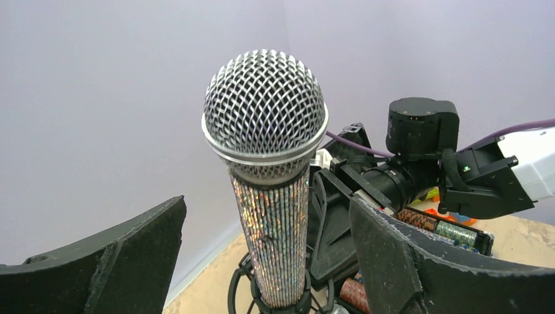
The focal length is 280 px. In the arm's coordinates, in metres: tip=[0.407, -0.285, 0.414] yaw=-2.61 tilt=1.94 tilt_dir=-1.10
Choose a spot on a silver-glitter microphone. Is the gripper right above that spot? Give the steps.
Silver-glitter microphone: pixel (264, 117)
Spot straight below the gripper: (266, 205)
Offset right in the image: about 0.009 m
Offset up in the image: about -0.014 m (as if seen from straight overhead; perspective puts the point's pixel above the landing spot)
Image right, in the arm's axes = (cos(yaw), sin(yaw)) = (cos(-2.61), sin(-2.61)) = (-0.862, -0.507)
Image up, in the arm's axes = (-sin(yaw), cos(yaw)) = (0.507, -0.862)
Move = offset right * image right + offset up * image up = 0.009 * (-0.862, -0.507) + (-0.014) * (0.507, -0.862) = (-0.015, 0.008) m
Goal = tip + move = (0.407, -0.285) + (-0.015, 0.008) = (0.392, -0.277) m
Distance to move = sqrt((-0.015)^2 + 0.008^2) = 0.017 m
Lined up (within 0.02 m)? 0.017 < 0.02, so yes
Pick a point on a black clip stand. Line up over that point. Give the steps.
Black clip stand: pixel (307, 300)
Spot straight below the gripper: (266, 205)
Offset right in the image: about 0.012 m
Offset up in the image: about 0.040 m (as if seen from straight overhead; perspective puts the point's pixel below the landing spot)
Image right, in the arm's axes = (cos(yaw), sin(yaw)) = (cos(-2.61), sin(-2.61)) = (-0.862, -0.507)
Image up, in the arm's axes = (-sin(yaw), cos(yaw)) = (0.507, -0.862)
Move = offset right * image right + offset up * image up = 0.012 * (-0.862, -0.507) + 0.040 * (0.507, -0.862) = (0.010, -0.041) m
Goal = tip + move = (0.407, -0.285) + (0.010, -0.041) = (0.417, -0.326) m
Distance to move = sqrt(0.010^2 + (-0.041)^2) = 0.042 m
Lined up before moving (within 0.02 m)? 0.042 >= 0.02, so no
